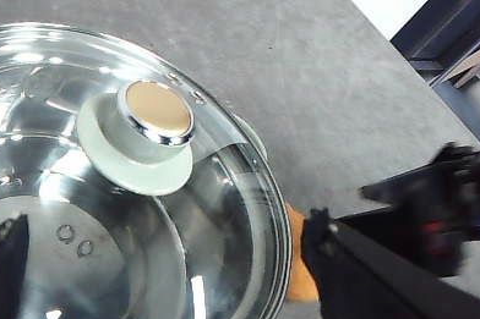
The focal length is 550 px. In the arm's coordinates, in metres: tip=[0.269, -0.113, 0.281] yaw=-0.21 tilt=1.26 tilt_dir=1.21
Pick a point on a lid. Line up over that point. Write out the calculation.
Lid: pixel (131, 281)
Spot straight below the gripper: below the image
Gap right in the image ≈ 0.084 m
Gap up in the image ≈ 0.148 m
Image right, in the arm's axes = (cos(yaw), sin(yaw)) = (cos(-0.21), sin(-0.21)) = (0.978, -0.208)
Image up, in the arm's axes = (-sin(yaw), cos(yaw)) = (0.208, 0.978)
Move = gap right × image right + gap up × image up = 0.084 × (0.978, -0.208) + 0.148 × (0.208, 0.978) = (0.113, 0.127) m
Goal = tip + move = (0.269, -0.113) + (0.113, 0.127) = (0.382, 0.014) m
Length of the move = √(0.113² + 0.127²) = 0.170 m
Already lined up (within 0.02 m)? 0.170 ≥ 0.02, so no
